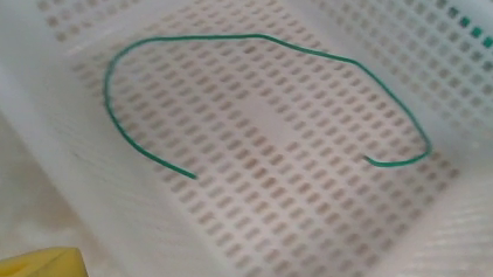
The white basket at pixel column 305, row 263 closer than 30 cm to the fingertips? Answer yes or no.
yes

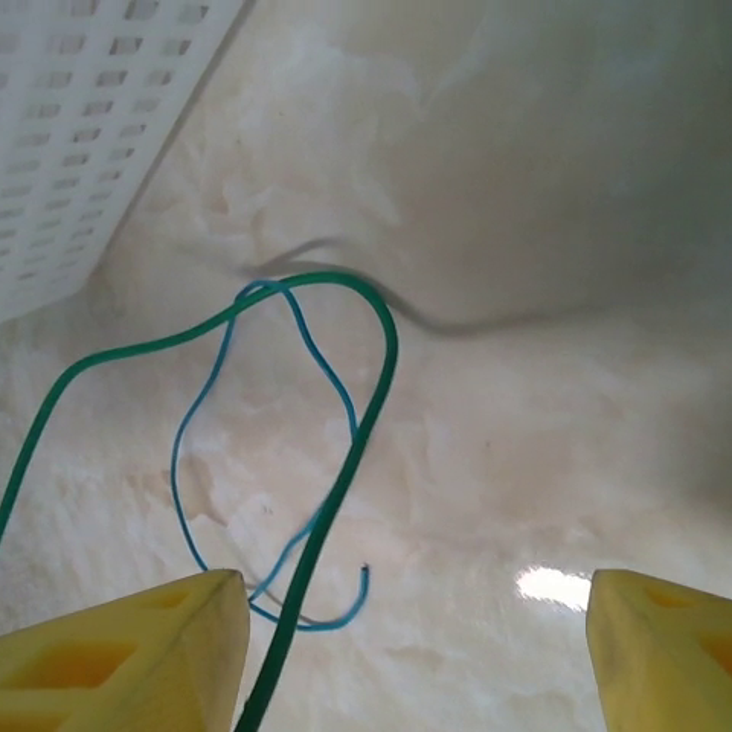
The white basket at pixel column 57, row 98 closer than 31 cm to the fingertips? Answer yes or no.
yes

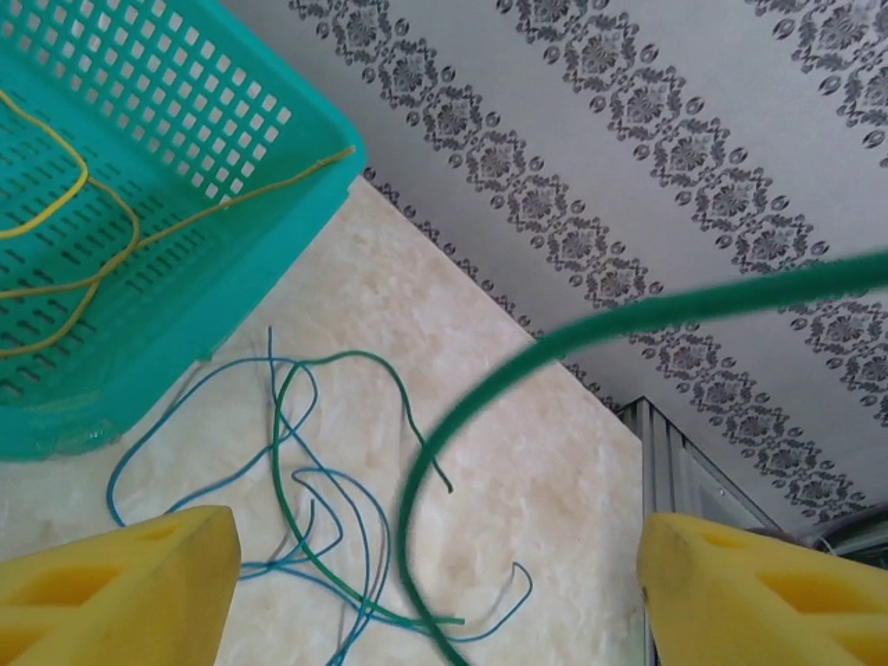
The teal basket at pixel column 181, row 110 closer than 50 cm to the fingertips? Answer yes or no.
yes

